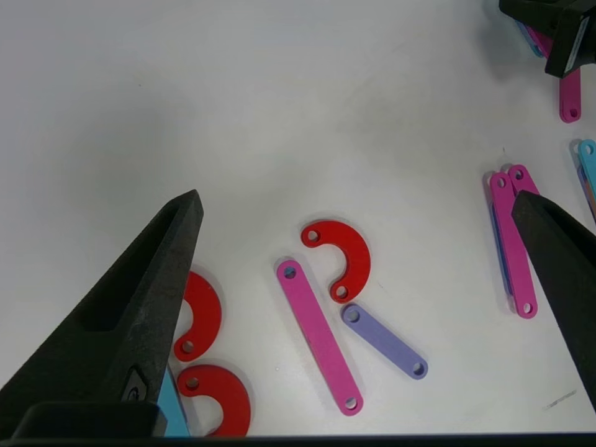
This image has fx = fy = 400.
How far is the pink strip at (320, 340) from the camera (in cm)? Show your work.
True size ~ 13.2 cm
Opposite edges: (284, 261), (355, 414)
Apparent size = sqrt((355 - 284)**2 + (414 - 261)**2) = 169 px
Depth = focal length * true size / apparent size = 400 * 13.2 / 169 = 31.2 cm
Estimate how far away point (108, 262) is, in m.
0.296
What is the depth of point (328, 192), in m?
0.333
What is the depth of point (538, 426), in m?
0.353
